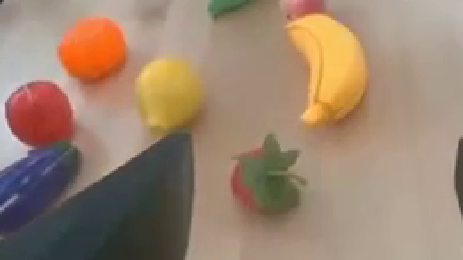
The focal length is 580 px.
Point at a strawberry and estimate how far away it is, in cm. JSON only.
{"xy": [264, 182], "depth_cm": 29.2}
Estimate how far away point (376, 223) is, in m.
0.28
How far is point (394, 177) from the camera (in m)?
0.30
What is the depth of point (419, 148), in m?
0.31
